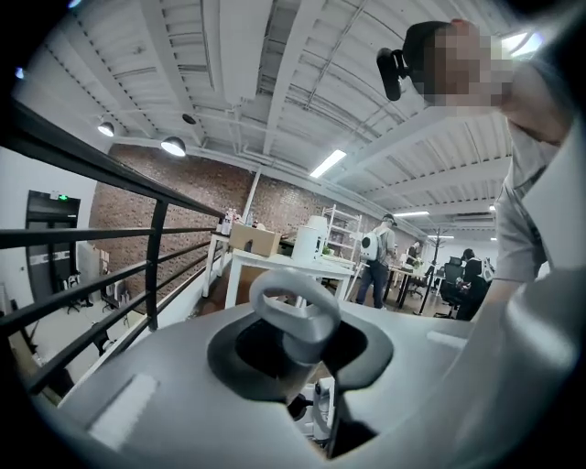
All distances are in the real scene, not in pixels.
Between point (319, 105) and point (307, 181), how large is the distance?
2.260 meters

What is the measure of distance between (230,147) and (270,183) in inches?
62.30

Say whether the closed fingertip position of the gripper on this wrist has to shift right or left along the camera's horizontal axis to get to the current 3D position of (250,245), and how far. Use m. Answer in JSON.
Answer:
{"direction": "left", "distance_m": 0.230}

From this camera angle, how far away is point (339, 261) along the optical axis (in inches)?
66.14

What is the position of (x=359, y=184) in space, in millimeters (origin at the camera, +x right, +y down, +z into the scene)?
(2043, -1359, 3901)

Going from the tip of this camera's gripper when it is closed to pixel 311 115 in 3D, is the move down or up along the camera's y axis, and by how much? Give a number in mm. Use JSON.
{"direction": "up", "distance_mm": 1986}

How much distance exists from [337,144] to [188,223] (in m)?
3.964

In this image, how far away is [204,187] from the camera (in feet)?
10.335

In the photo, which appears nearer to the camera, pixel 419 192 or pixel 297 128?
pixel 297 128

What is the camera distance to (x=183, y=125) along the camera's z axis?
2.476 metres

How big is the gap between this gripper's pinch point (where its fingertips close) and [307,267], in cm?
69.6

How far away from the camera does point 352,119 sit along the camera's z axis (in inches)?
71.14

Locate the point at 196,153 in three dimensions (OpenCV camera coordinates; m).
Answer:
(-2.583, -2.029, 3.009)

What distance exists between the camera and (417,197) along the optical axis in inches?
129.85

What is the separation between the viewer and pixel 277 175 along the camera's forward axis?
144.12 inches

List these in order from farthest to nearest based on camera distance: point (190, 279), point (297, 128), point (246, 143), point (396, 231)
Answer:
point (396, 231)
point (246, 143)
point (297, 128)
point (190, 279)

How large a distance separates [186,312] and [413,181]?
14.891 ft

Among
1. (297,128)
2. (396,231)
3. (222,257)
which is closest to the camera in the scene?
(222,257)

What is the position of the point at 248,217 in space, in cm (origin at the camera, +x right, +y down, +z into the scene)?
(-52.9, -13.6, 161.7)

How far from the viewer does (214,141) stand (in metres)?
3.212

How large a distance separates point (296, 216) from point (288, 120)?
2372 millimetres

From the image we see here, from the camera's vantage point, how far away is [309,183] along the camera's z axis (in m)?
3.932

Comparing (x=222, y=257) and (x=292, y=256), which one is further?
(x=222, y=257)

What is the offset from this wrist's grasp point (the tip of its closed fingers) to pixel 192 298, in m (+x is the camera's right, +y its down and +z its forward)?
(-0.944, 0.598, 0.943)

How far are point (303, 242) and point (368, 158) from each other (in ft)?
7.636

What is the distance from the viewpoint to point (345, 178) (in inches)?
148.53

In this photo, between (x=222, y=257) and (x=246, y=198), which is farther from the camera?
(x=246, y=198)
